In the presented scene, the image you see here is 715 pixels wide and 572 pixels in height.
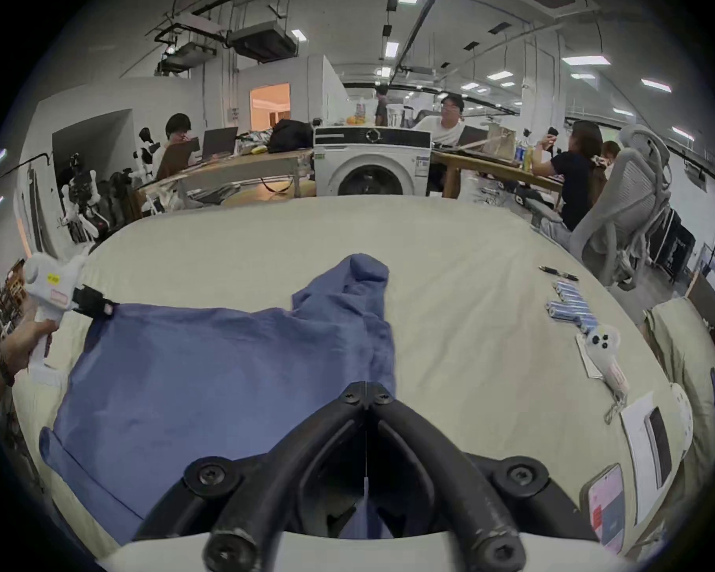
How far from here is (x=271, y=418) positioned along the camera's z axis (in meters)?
0.18

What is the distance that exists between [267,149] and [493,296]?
1.27 m

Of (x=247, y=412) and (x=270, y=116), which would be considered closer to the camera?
(x=247, y=412)

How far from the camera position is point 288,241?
0.49 metres

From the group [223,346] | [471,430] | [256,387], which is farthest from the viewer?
[223,346]

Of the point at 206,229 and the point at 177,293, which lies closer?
the point at 177,293

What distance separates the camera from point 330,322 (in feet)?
0.80

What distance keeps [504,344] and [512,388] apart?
6.7 cm

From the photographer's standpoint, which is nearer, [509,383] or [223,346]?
[509,383]

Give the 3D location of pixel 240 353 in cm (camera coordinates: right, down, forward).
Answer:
(-13.9, 8.0, 23.5)

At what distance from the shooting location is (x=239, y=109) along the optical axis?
13.381ft

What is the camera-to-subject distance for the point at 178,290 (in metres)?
0.34

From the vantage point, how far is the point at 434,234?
0.52m

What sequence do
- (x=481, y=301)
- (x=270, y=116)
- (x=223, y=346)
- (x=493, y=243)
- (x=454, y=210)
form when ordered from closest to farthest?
1. (x=223, y=346)
2. (x=481, y=301)
3. (x=493, y=243)
4. (x=454, y=210)
5. (x=270, y=116)

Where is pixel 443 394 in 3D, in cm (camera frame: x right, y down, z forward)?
(9.1, 11.6, 20.8)

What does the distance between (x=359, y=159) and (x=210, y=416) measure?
1.13 metres

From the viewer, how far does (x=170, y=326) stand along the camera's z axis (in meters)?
0.26

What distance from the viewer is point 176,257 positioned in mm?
445

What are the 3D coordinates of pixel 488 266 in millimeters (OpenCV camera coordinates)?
(268, -40, 404)

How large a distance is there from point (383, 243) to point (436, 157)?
2.688 feet

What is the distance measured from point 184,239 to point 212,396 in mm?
559

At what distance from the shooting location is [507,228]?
0.60 metres

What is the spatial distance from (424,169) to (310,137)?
0.59 meters
